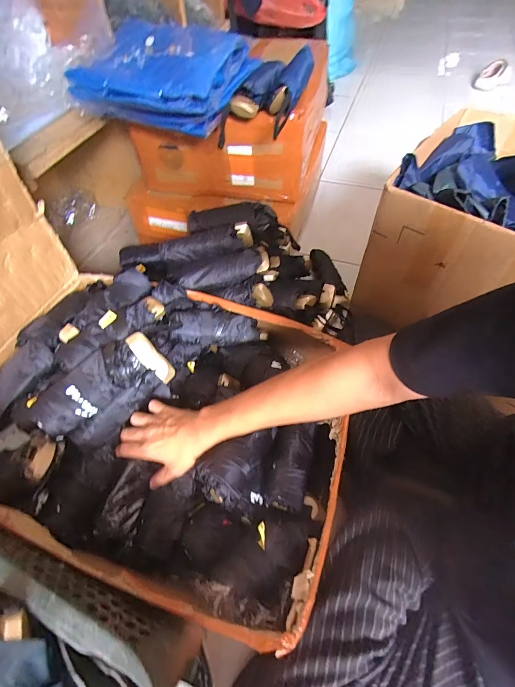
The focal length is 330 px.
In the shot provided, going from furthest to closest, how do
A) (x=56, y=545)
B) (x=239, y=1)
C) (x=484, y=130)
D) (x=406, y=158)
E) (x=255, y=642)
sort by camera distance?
(x=239, y=1) → (x=484, y=130) → (x=406, y=158) → (x=56, y=545) → (x=255, y=642)

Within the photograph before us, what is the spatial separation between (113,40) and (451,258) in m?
0.723

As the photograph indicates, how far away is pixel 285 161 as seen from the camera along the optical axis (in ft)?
2.178

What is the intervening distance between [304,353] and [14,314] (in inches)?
19.36

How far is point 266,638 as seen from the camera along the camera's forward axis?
318 mm

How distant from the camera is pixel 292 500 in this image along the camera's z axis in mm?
425

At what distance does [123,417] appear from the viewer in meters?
0.474

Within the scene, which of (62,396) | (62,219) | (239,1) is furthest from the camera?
(239,1)

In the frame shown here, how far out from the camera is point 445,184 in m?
0.580

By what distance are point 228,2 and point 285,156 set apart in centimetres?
75.2

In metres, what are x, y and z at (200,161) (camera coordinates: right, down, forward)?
(-0.121, -0.386, 0.691)

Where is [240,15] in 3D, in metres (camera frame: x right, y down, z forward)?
(-0.055, -1.038, 1.033)

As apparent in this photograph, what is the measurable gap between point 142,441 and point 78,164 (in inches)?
31.43

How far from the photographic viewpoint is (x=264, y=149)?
0.649 meters

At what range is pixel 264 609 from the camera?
1.203ft

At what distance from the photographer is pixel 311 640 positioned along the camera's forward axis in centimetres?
36.4

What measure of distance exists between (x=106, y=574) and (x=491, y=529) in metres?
0.455

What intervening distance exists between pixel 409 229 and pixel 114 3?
29.85 inches

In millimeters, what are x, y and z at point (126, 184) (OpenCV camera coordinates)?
(-363, -438, 902)

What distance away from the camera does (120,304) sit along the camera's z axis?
1.779ft

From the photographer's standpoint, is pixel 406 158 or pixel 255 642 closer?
pixel 255 642

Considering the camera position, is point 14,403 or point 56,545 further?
point 14,403

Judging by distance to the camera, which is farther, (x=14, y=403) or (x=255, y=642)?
(x=14, y=403)
